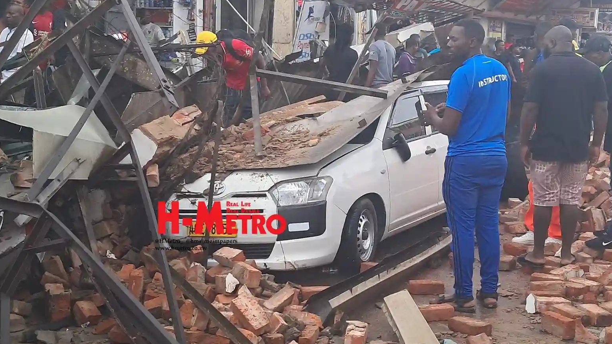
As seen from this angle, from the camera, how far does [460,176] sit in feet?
15.7

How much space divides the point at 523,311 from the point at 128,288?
260 cm

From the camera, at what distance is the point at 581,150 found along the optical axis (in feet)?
18.1

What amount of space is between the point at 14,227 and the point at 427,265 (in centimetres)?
336

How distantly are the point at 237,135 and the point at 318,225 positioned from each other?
1238mm

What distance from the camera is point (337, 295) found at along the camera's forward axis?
4726 millimetres

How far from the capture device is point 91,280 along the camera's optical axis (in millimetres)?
4140

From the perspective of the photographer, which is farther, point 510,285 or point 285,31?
point 285,31

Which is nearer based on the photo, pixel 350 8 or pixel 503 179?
pixel 503 179

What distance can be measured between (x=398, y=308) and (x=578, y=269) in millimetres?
1862

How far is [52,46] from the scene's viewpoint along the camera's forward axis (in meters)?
3.64

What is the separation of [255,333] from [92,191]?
137 centimetres

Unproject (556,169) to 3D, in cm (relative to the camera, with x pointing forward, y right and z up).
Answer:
(561, 198, 2)

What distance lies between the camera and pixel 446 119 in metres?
4.68

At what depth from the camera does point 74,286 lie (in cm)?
465

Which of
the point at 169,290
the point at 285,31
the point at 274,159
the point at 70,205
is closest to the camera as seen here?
the point at 169,290

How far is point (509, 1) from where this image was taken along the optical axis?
21.6 meters

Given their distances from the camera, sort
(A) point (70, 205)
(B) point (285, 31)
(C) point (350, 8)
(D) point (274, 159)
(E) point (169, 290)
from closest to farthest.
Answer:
(E) point (169, 290), (A) point (70, 205), (D) point (274, 159), (C) point (350, 8), (B) point (285, 31)

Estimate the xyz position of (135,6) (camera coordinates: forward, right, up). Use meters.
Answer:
(10.43, -2.44, 2.38)

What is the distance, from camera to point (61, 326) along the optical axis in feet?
14.6

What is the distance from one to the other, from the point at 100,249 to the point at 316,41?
765 cm

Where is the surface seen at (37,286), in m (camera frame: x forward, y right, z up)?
(4.58, -1.66, -0.71)
